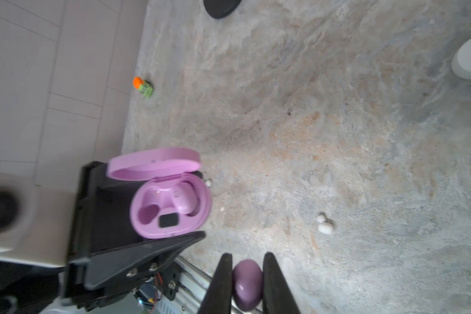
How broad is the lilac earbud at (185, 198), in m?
0.016 m
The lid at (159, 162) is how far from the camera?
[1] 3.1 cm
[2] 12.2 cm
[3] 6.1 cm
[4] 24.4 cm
[2] 12.2 cm
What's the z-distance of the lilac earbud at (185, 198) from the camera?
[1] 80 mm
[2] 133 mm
[2] 133 mm
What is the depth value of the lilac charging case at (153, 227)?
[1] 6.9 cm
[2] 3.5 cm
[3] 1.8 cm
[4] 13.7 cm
[4] 13.7 cm
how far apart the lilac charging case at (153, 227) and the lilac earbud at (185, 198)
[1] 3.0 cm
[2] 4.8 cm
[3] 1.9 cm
[1] 3.0 cm
